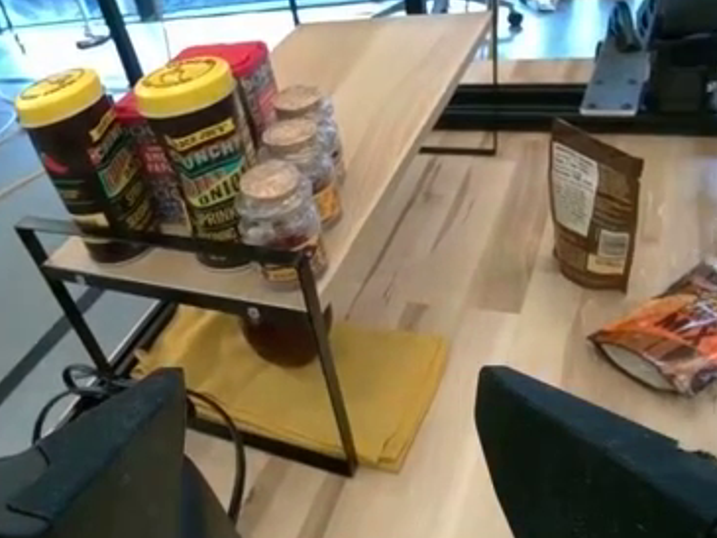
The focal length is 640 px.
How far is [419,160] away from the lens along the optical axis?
0.705 metres

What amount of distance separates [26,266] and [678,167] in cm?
205.2

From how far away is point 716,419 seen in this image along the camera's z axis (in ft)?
1.376

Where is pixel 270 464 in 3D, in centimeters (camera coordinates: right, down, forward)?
(-6.1, 13.4, 42.8)

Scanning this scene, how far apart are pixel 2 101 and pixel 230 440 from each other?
11.905 ft

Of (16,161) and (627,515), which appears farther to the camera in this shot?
(16,161)

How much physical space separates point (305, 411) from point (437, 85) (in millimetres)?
264

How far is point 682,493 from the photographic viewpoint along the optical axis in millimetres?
68

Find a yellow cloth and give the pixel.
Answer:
(315, 368)

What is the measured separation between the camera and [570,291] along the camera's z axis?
520 millimetres

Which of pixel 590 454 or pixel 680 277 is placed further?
pixel 680 277

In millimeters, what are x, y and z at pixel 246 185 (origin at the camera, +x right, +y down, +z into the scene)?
(-57, -42, 317)

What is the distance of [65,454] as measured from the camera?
0.222 feet

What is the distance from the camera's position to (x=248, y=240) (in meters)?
0.325

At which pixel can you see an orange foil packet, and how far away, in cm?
[700,328], 45.6 cm

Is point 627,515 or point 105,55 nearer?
point 627,515

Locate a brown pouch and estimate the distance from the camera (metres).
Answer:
(596, 201), 0.475 metres

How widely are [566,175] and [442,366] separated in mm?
165

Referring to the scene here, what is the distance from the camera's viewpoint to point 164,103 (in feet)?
0.992

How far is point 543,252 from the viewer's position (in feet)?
1.835
